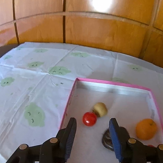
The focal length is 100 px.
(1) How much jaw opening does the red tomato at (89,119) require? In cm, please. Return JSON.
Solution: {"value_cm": 2.4}
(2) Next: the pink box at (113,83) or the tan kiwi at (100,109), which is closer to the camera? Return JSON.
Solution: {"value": "tan kiwi"}
